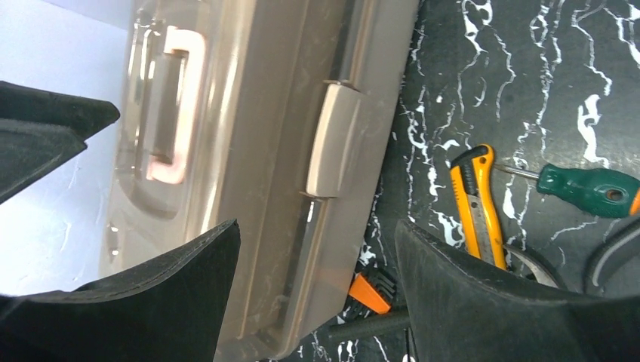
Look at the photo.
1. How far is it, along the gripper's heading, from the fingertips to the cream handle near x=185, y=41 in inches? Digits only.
6.0
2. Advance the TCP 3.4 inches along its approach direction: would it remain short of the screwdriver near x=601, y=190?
No
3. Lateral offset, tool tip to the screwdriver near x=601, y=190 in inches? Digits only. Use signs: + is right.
8.0
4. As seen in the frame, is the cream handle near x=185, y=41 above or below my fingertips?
Above
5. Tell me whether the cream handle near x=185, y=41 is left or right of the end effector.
left
